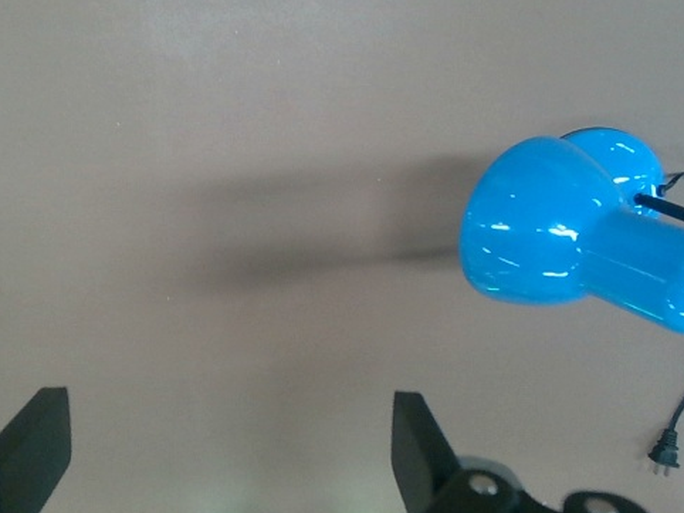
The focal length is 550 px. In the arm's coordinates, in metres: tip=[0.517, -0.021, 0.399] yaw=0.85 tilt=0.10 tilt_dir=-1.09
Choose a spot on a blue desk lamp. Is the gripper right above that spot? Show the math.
Blue desk lamp: pixel (564, 223)
Spot straight below the gripper: (272, 179)
Gap right in the image ~ 0.173 m
Gap up in the image ~ 0.015 m, ignoring height (the point only appears below the landing spot because of the viewpoint)
Image right, in the arm's axes = (cos(yaw), sin(yaw)) = (cos(0.85), sin(0.85)) = (0.660, 0.751)
Image up, in the arm's axes = (-sin(yaw), cos(yaw)) = (-0.751, 0.660)
Move = gap right * image right + gap up * image up = 0.173 * (0.660, 0.751) + 0.015 * (-0.751, 0.660) = (0.103, 0.140) m
Goal = tip + move = (0.517, -0.021) + (0.103, 0.140) = (0.620, 0.119) m
Distance to move = sqrt(0.103**2 + 0.140**2) = 0.174 m
Lined up (within 0.02 m)? 0.174 >= 0.02, so no
